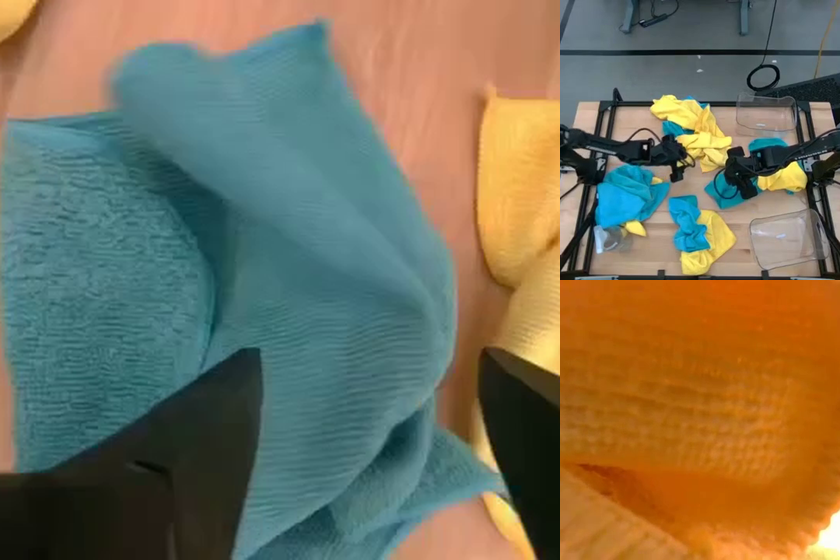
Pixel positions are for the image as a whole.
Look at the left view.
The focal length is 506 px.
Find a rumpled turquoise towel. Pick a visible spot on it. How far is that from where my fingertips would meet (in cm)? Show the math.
Where the fingertips would meet: pixel (375, 368), depth ~ 10.9 cm
Rumpled turquoise towel: pixel (275, 296), depth ~ 15.2 cm
Forward = object depth - fingertip depth = 15.2 - 10.9 = 4.3 cm
Right of the fingertips ~ -2.6 cm
Down from the fingertips ~ -1.4 cm
Straight-line distance = sqrt(forward**2 + right**2 + down**2) = sqrt(4.3**2 + (-2.6)**2 + (-1.4)**2) = 5.2 cm
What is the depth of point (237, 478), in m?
0.09
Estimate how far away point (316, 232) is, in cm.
13.6
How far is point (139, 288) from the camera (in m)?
0.16
